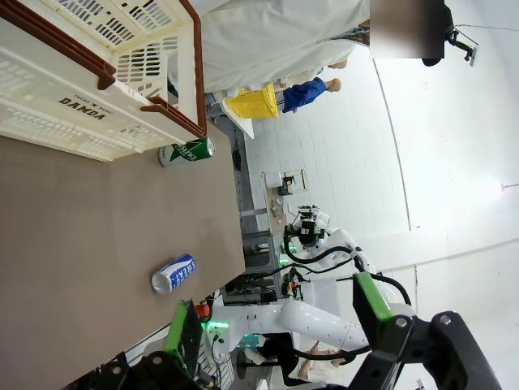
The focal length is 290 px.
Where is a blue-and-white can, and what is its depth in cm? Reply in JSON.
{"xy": [174, 274], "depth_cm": 61.1}
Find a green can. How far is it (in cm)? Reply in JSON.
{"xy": [187, 151], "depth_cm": 66.6}
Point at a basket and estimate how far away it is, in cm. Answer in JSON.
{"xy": [90, 106], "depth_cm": 27.5}
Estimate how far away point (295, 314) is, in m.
1.02
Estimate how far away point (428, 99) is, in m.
4.18
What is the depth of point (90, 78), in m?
0.22
